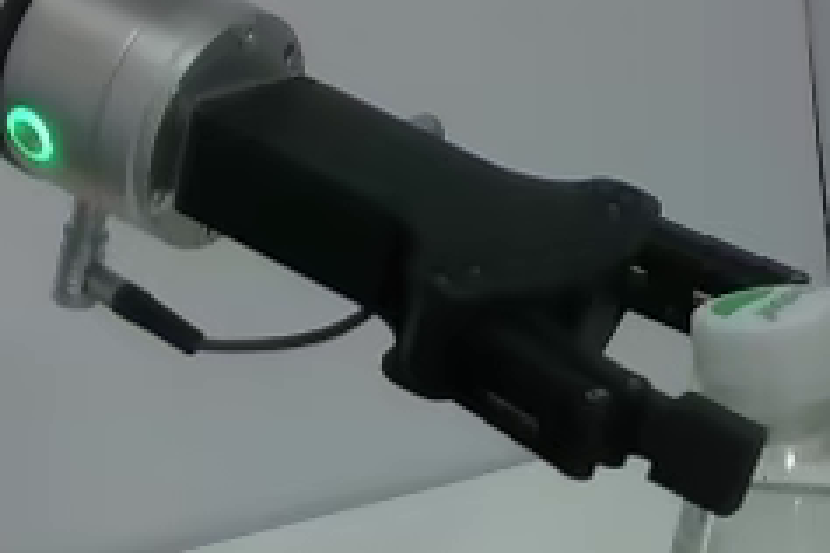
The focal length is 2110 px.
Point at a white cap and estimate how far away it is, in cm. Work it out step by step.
Position in the image: (768, 334)
Edge pixels: (768, 287), (783, 433)
Apparent size = sqrt((783 - 768)**2 + (433 - 287)**2) = 147 px
Physical size ~ 2.9 cm
Depth = focal length * physical size / apparent size = 2110 * 2.9 / 147 = 41.6 cm
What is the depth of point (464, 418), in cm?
92.3
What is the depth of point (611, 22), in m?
0.89
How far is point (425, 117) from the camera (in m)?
0.83
